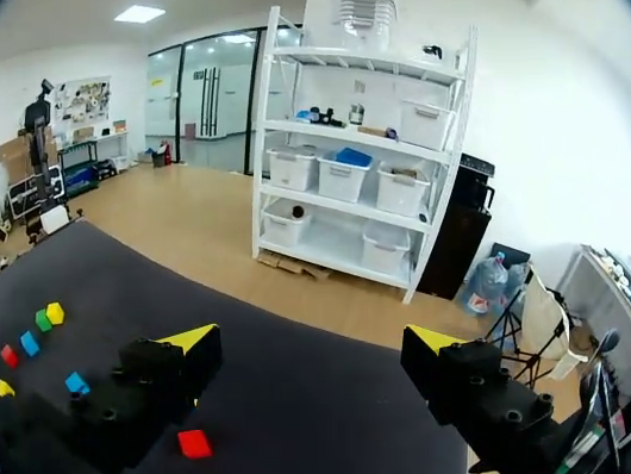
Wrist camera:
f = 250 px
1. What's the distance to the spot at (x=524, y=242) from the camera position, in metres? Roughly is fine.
1.62
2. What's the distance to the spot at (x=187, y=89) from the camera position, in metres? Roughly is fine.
3.13
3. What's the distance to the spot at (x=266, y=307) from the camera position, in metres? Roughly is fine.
1.43
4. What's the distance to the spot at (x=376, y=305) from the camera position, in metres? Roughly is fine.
1.53
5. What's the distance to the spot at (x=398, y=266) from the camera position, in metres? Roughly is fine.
1.55
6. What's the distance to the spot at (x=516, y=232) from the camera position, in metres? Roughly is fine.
1.62
